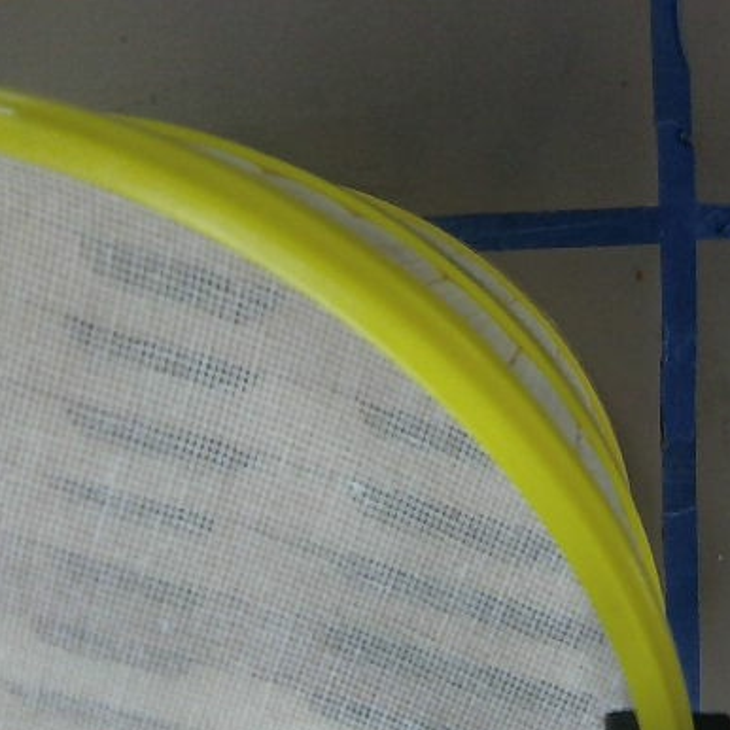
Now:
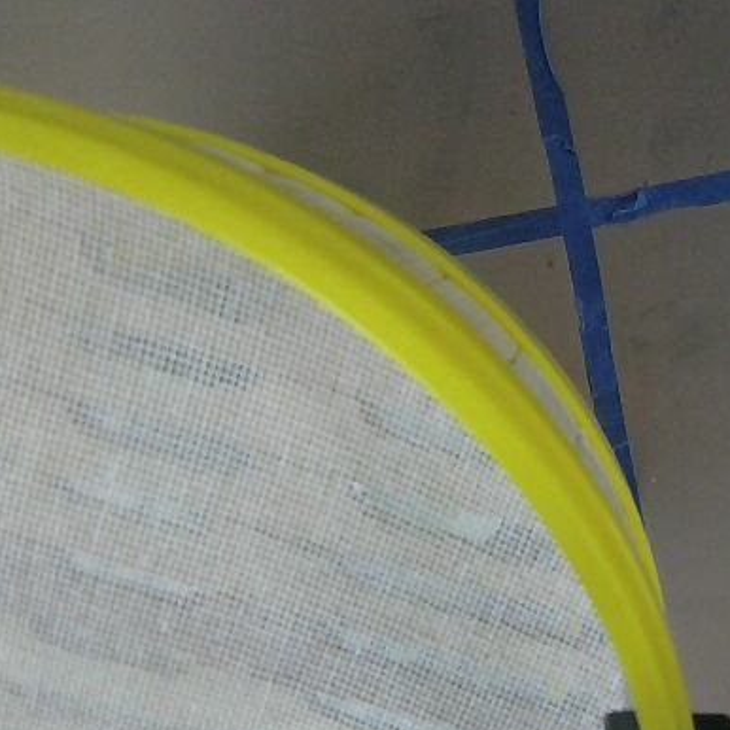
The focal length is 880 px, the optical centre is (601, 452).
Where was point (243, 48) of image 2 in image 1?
out of view
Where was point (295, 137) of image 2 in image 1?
[351, 74]
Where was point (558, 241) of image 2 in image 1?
[654, 249]
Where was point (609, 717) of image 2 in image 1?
moved
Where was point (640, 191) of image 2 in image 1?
out of view
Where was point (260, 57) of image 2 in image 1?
out of view
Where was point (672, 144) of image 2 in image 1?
out of view
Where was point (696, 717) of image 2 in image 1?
on the gripper
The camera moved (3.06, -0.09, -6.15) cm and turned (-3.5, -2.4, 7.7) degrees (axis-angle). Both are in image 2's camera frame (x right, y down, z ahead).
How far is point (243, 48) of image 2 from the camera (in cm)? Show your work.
In image 1: out of view, so can't triangulate
Depth by eye ≈ 28.2 cm
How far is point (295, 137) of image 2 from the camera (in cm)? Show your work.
In image 1: (351, 74)
Lens distortion: small
With the camera's turn undone = (351, 74) rotated by (3.5, 2.4, -7.7) degrees = (332, 49)
Parallax in y = 49 − 137 = -88 px
Pixels from centre = 49 − 452 = -403 px
Depth = (focal length × move down − pixels from centre × move ahead) / parallax = (880 × (-0.09) − (-403) × (-6.15)) / (-88) = (-79.2 − 2478.45) / (-88) = -2557.65 / (-88) = 29.1 cm
